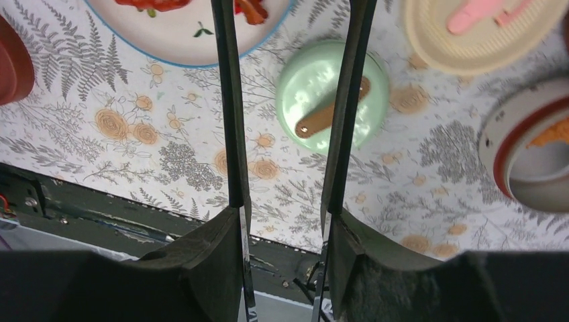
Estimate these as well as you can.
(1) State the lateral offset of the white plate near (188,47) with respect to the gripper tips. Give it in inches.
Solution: left: 3.6 in
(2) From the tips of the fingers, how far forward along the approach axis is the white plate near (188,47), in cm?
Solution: 17.3 cm
